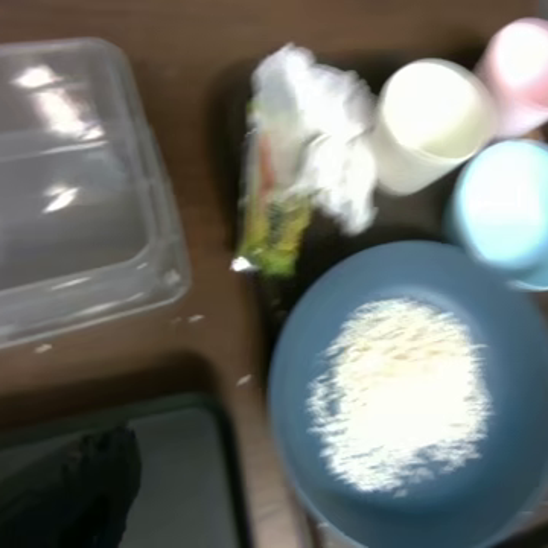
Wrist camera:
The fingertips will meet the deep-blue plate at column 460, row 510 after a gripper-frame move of 0.078m right, 0.223m down and 0.163m forward.
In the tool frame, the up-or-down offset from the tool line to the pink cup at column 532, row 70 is 0.046m up.
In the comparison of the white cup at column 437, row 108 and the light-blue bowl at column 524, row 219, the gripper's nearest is the white cup.
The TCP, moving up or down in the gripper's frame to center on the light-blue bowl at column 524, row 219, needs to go 0.071m down.
